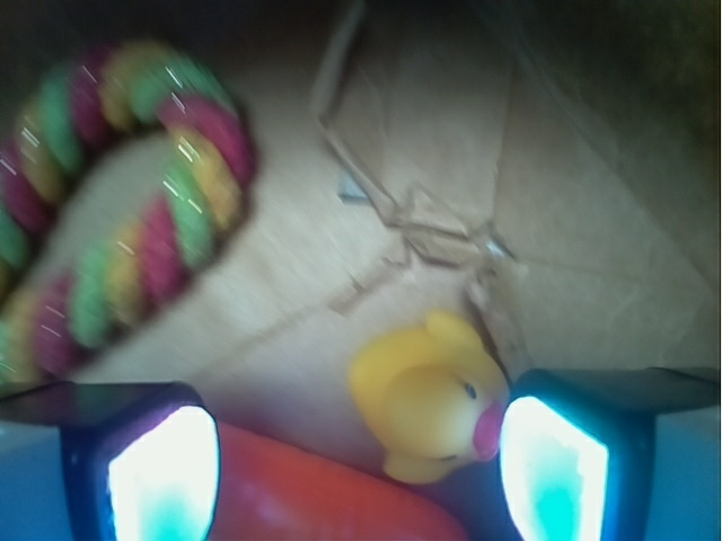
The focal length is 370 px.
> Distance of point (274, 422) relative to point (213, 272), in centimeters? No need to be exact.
4 centimeters
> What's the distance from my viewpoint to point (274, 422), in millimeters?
90 millimeters
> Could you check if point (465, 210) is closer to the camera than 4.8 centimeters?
no
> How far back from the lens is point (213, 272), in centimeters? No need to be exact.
10 centimeters
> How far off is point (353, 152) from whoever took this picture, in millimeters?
96 millimeters
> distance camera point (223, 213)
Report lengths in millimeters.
88 millimeters
